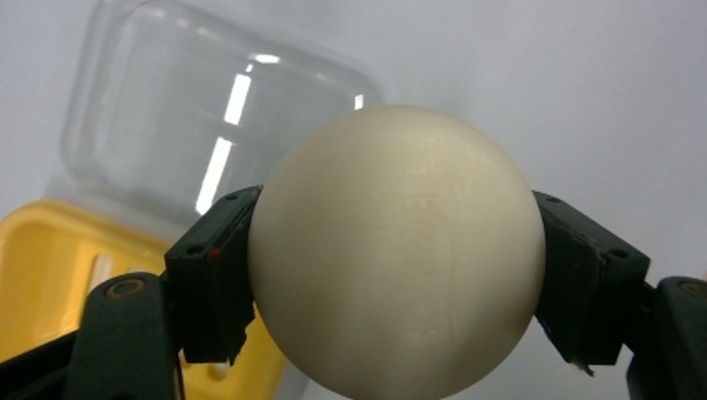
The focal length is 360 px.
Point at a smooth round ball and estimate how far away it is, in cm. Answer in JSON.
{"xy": [396, 245], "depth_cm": 6.1}
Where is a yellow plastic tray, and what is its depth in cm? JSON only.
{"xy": [67, 249], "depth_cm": 16.7}
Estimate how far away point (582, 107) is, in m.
0.160
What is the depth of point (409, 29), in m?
0.160
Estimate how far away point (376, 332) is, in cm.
6.3
